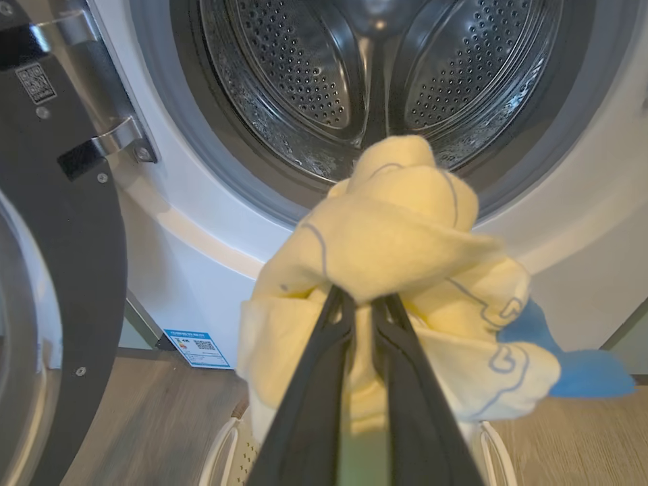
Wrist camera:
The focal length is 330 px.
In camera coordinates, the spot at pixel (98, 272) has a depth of twenty-seven centimetres.
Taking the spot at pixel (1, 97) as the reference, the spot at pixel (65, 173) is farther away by four centimetres.
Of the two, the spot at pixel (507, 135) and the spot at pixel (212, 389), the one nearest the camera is the spot at pixel (507, 135).
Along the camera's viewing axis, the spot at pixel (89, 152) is twenty-five centimetres out.
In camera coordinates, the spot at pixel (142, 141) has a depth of twenty-nine centimetres.
